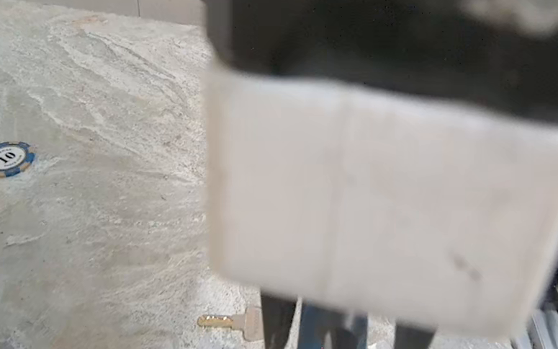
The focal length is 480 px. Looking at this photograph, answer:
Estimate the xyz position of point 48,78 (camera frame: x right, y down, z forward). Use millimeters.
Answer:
(-237, -97, 525)

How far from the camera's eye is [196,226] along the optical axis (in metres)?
0.402

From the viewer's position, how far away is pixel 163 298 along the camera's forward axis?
359 mm

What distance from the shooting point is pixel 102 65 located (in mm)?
546

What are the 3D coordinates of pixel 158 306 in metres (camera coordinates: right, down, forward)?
(-0.080, 0.082, 0.355)

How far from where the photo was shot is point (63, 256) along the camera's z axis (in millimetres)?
378

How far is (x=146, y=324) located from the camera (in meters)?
0.345

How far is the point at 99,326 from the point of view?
1.126ft

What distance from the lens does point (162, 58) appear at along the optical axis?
0.567 metres

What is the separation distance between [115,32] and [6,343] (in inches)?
14.50

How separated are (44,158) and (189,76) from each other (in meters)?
0.168

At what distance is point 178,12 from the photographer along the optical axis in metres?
0.696

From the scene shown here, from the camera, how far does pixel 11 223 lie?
395 mm

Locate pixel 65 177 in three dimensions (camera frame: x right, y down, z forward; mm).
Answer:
(-177, -1, 432)
